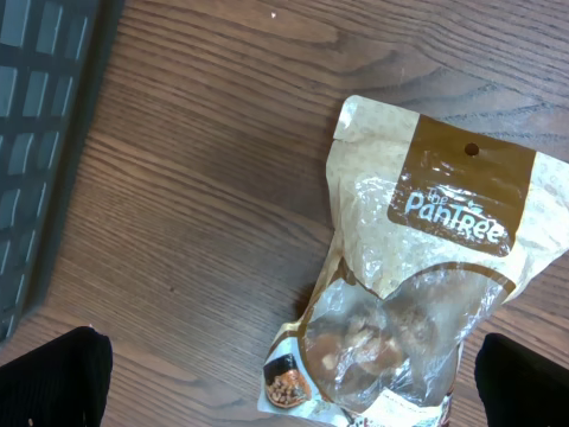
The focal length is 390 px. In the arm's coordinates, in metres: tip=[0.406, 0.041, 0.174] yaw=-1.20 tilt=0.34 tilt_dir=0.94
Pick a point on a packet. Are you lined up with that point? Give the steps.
Packet: at (460, 208)
Going straight down, the gripper lands at: (333, 224)
Error right in the picture: about 0.072 m
Error up in the picture: about 0.018 m
Picture right, in the arm's axes = (cos(yaw), sin(yaw)) = (cos(-1.20), sin(-1.20)) = (0.362, -0.932)
Picture up, in the arm's axes = (-sin(yaw), cos(yaw)) = (0.932, 0.362)
Move = error right * picture right + error up * picture up = 0.072 * (0.362, -0.932) + 0.018 * (0.932, 0.362) = (0.043, -0.061) m
Goal = tip + move = (0.406, 0.041) + (0.043, -0.061) = (0.449, -0.020) m
Length of the move = sqrt(0.043^2 + (-0.061)^2) = 0.075 m
Lined up (within 0.02 m)? 0.075 >= 0.02, so no
